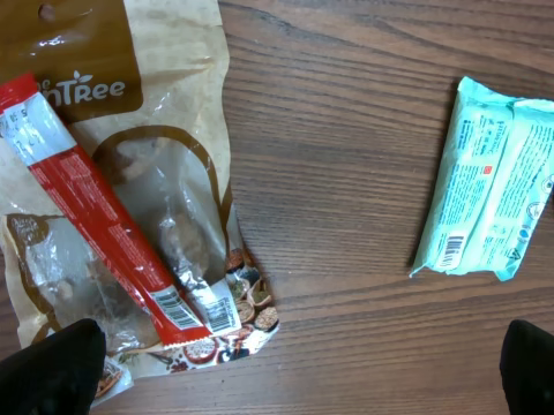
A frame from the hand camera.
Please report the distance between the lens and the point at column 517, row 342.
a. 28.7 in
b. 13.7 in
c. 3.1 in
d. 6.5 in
c
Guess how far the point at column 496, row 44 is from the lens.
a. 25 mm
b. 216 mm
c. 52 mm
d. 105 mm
b
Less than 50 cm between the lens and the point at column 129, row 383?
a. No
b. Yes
b
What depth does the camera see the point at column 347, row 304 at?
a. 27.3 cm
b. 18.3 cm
a
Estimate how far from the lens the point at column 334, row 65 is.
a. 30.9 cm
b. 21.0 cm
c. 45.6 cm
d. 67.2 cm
b
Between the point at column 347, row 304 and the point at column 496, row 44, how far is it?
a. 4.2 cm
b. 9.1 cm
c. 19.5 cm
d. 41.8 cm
c
